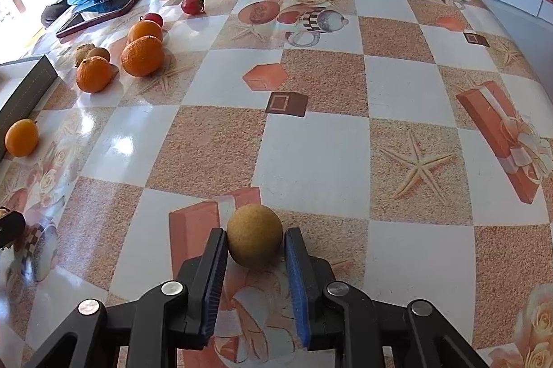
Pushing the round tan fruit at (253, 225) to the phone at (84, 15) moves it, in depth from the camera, farther
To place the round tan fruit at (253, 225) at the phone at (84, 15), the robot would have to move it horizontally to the left in the image.
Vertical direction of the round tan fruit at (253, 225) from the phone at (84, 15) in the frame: down
